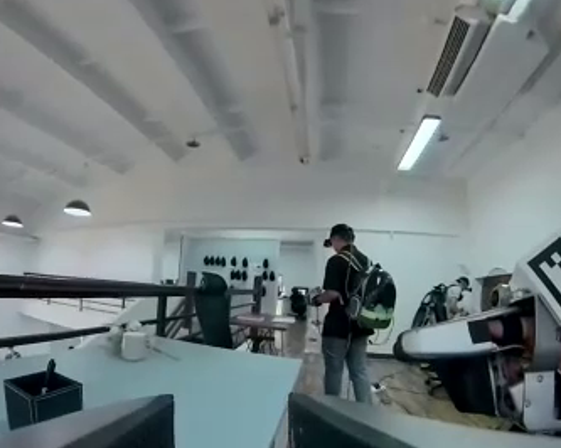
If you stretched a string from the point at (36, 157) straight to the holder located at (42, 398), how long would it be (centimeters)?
I get 638.1 cm.

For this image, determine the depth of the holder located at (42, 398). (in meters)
Looks like 0.197 m.

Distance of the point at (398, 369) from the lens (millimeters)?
About 3267 mm.

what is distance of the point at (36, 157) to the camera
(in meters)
3.994 m or so.

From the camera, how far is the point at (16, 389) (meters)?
Its depth is about 0.189 m.

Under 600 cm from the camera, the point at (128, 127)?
Yes.

